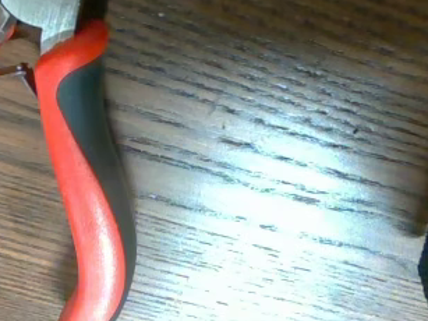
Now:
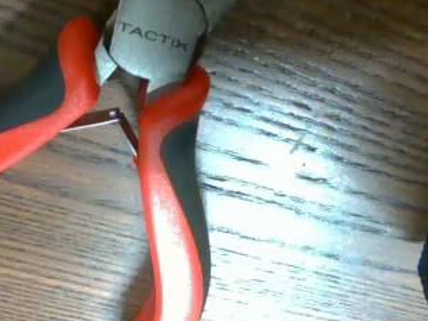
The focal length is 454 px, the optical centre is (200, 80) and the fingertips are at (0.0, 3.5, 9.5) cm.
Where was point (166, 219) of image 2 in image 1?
[76, 179]
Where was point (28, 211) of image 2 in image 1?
out of view
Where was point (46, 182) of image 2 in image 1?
out of view
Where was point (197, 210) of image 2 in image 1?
[114, 171]
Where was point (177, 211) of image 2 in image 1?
[86, 169]
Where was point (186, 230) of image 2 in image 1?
[98, 192]
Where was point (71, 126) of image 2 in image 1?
out of view
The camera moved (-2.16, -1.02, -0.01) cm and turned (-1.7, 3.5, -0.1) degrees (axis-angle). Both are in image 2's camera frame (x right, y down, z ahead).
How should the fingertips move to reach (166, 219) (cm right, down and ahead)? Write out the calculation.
Same point in image 1: (76, 179)
Lens distortion: small
Without the rotation = (76, 179) rotated by (1.7, -3.5, 0.1) degrees = (46, 166)
Disparity in x = 46 - 166 = -120 px
Pixels from centre = 46 - 200 = -154 px
Depth = (focal length * move right - pixels from centre * move ahead) / disparity = (454 * (-2.16) - (-154) * (-0.01)) / (-120) = (-980.64 - 1.54) / (-120) = -982.18 / (-120) = 8.2 cm
Right of the camera = (x - centre x) * depth / focal length = (166 - 200) * 8.2 / 454 = -0.6 cm
Down from the camera = (y - centre y) * depth / focal length = (219 - 80) * 8.2 / 454 = 2.5 cm
From the fingertips = (right, down, depth) - fingertips = (-0.6, 2.5, 8.2) - (0.0, 3.5, 9.5) = (-0.6, -1.0, -1.3) cm
Between the fingers? maybe
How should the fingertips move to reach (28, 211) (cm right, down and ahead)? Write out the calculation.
Same point in image 1: out of view, so can't triangulate
Estimated depth: about 9.5 cm
Right of the camera = (x - centre x) * depth / focal length = (28 - 200) * 9.5 / 454 = -3.6 cm
Down from the camera = (y - centre y) * depth / focal length = (211 - 80) * 9.5 / 454 = 2.7 cm
From the fingertips = (right, down, depth) - fingertips = (-3.6, 2.7, 9.5) - (0.0, 3.5, 9.5) = (-3.6, -0.8, 0.0) cm
Between the fingers? maybe
